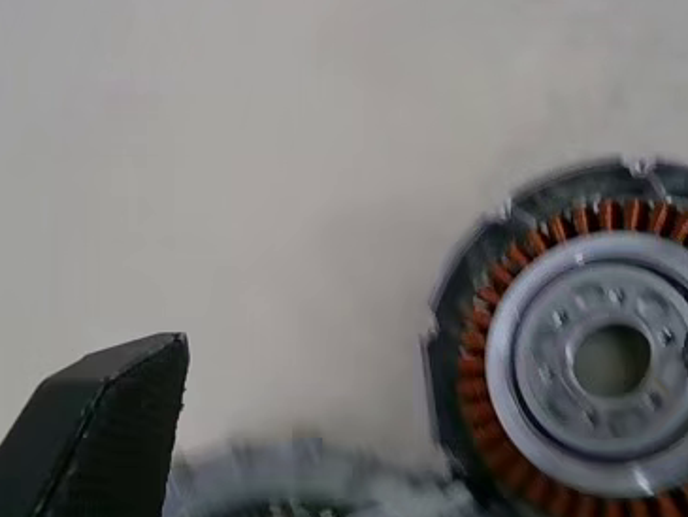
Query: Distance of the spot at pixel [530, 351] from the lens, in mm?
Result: roughly 158 mm
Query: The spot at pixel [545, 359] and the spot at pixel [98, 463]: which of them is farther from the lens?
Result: the spot at pixel [545, 359]
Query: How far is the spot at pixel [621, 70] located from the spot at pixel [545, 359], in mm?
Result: roughly 84 mm
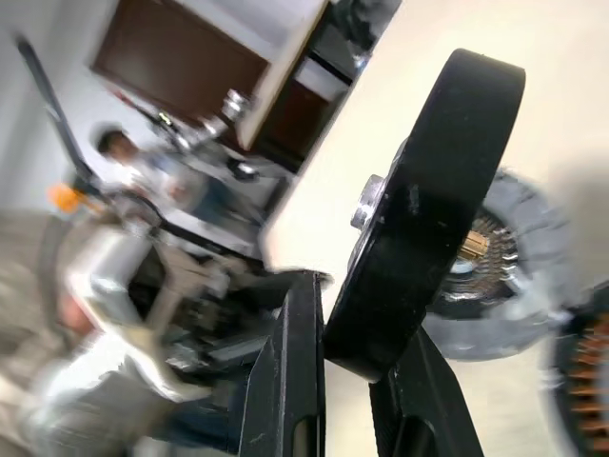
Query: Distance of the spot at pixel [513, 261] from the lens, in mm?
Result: roughly 151 mm
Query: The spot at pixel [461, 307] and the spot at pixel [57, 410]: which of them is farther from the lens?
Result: the spot at pixel [57, 410]
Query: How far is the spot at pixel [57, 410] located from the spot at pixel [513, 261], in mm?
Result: roughly 282 mm
